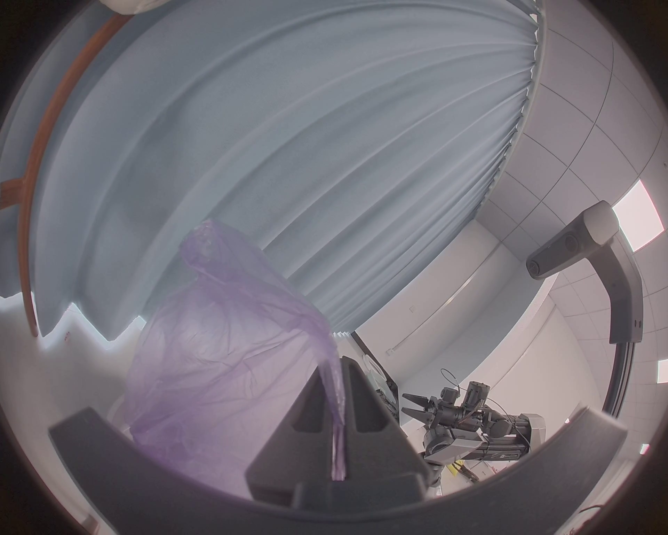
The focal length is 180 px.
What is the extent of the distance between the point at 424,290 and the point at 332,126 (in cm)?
239.0

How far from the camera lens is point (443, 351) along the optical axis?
6.594 ft

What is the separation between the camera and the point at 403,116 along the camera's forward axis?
1.216ft

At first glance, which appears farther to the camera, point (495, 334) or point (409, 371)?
point (409, 371)

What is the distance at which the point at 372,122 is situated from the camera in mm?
363

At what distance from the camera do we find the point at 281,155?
0.345 metres

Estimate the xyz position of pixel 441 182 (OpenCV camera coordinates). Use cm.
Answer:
(56.4, -44.8, 80.4)

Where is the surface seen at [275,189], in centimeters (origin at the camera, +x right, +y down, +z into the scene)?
(-12.6, -17.1, 36.3)

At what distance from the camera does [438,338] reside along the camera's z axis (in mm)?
2107

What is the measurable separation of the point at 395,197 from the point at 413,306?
1992 millimetres

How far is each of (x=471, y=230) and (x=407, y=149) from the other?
8.437 ft

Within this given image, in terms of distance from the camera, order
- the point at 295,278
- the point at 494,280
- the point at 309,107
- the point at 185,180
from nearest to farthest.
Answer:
the point at 185,180, the point at 309,107, the point at 295,278, the point at 494,280

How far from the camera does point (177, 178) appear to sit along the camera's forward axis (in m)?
0.202

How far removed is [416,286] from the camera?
91.80 inches

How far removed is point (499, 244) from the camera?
2155 millimetres

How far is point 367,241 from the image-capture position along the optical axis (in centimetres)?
72.7

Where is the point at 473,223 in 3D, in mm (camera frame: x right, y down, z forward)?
(2154, -689, 2318)

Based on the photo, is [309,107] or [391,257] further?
[391,257]

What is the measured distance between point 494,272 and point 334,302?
251.9 centimetres

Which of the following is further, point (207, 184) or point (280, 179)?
point (280, 179)

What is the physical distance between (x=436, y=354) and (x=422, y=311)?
0.611m

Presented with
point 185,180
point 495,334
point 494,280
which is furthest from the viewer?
point 494,280

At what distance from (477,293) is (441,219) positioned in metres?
1.574
